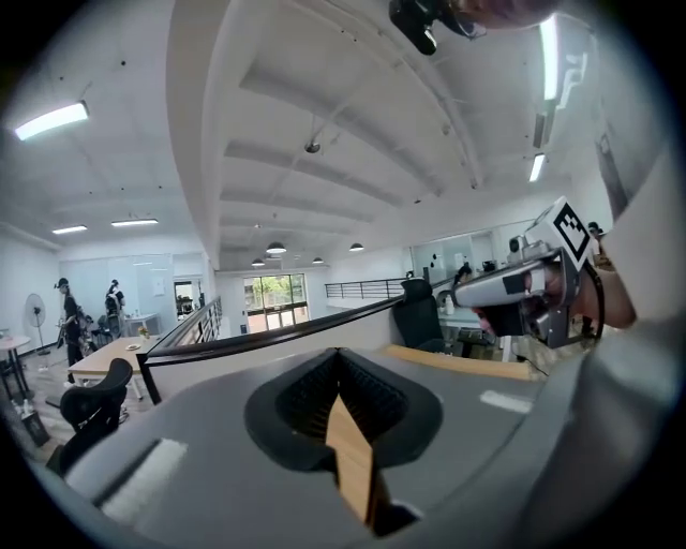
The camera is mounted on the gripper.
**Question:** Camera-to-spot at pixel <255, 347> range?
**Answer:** The spot at pixel <255, 347> appears at a camera distance of 0.56 meters.

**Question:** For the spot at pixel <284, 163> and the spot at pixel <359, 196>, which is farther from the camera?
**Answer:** Measured from the camera, the farther of the spot at pixel <284, 163> and the spot at pixel <359, 196> is the spot at pixel <359, 196>.

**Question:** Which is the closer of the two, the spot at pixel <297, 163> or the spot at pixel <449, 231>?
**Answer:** Of the spot at pixel <297, 163> and the spot at pixel <449, 231>, the one in front from the camera's view is the spot at pixel <297, 163>.

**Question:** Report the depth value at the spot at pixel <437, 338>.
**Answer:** The estimated depth of the spot at pixel <437, 338> from the camera is 1.15 meters.

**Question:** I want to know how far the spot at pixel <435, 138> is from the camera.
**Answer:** In camera coordinates, the spot at pixel <435, 138> has a depth of 2.39 meters.

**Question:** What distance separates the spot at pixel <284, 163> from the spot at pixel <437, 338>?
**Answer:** The distance of the spot at pixel <284, 163> from the spot at pixel <437, 338> is about 3.84 meters.

